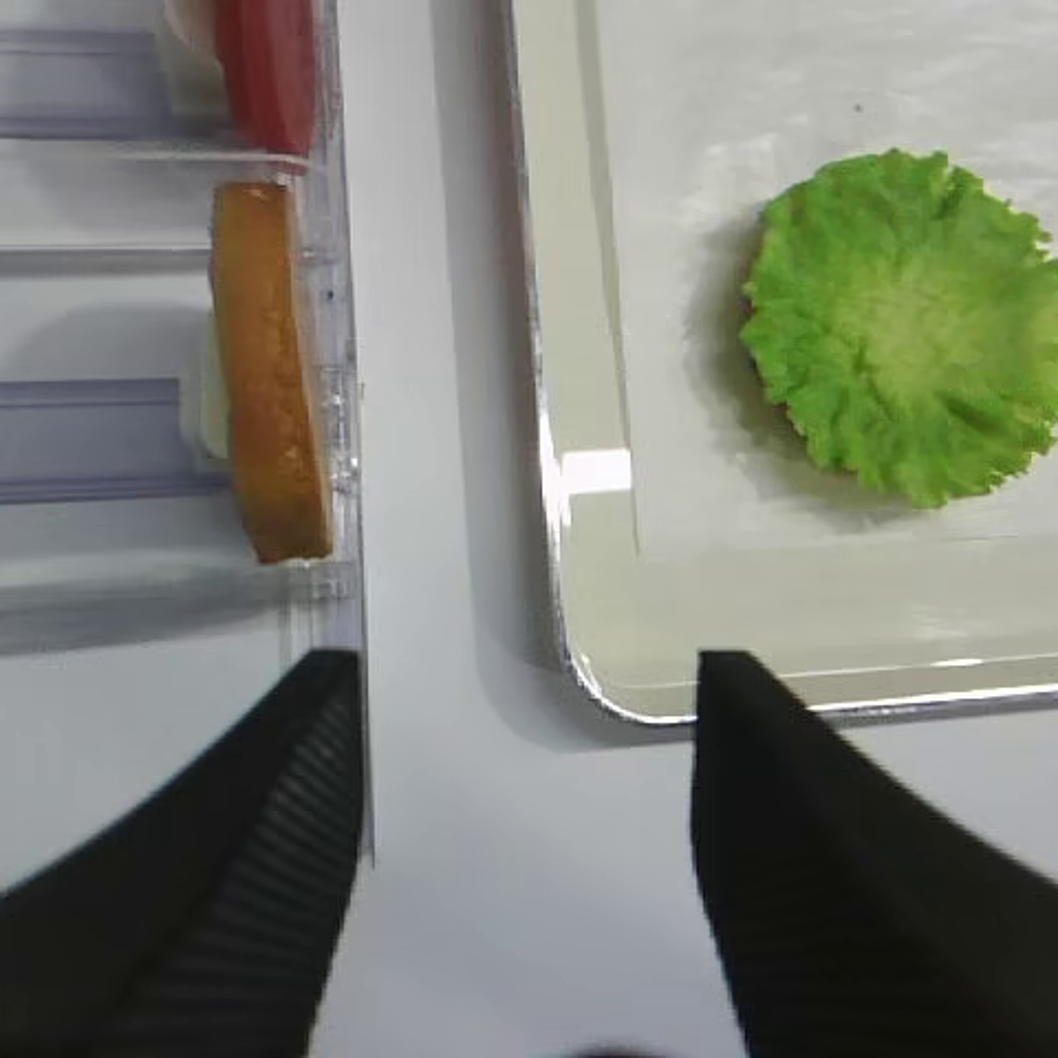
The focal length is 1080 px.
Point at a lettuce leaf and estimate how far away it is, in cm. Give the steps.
Location: (918, 336)
Opposite edges: (812, 179), (1022, 473)
Span in the image = sqrt((1022 - 812)^2 + (473 - 179)^2) = 361 px
Actual span: about 11.3 cm
Distance from the camera = focal length * actual span / span in the image = 1080 * 11.3 / 361 = 33.8 cm
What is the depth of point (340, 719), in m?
0.104
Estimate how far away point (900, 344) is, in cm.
34.5
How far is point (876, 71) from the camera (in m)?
0.386
